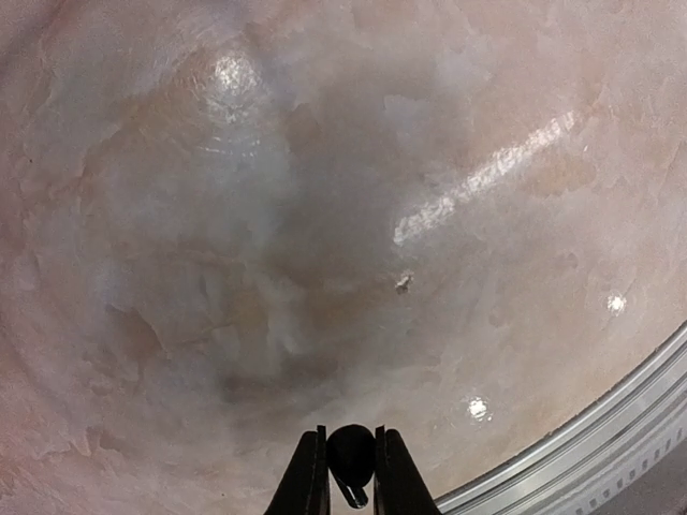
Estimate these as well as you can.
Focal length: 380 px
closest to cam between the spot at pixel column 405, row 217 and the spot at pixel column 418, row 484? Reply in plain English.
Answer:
Pretty sure it's the spot at pixel column 418, row 484.
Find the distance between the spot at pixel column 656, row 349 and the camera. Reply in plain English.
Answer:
I'd say 131 mm.
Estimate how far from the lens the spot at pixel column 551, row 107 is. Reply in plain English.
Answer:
About 89 mm.
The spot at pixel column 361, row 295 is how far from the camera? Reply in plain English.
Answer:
Depth: 104 mm.
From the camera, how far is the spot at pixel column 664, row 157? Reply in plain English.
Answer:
97 mm, roughly.
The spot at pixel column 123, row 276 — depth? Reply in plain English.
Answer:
That's 95 mm.
